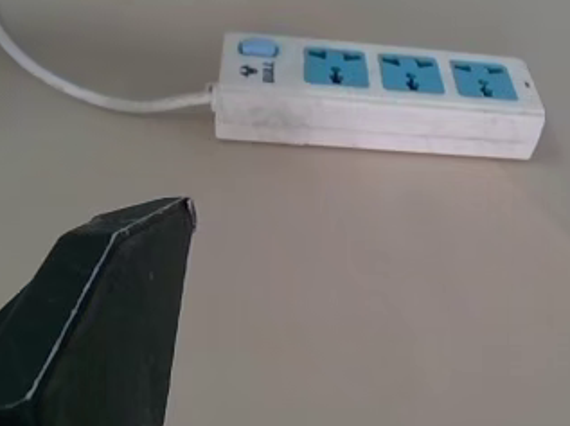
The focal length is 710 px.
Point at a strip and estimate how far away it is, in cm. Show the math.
Pixel: (382, 94)
Edges: (217, 85), (541, 107)
Size in the image = √((541 - 217)² + (107 - 85)²) = 325 px
True size ≈ 17.0 cm
Distance from the camera = focal length · true size / size in the image = 710 · 17.0 / 325 = 37.1 cm
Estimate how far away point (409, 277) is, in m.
0.323
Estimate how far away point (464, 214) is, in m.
0.359
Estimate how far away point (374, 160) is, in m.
0.378
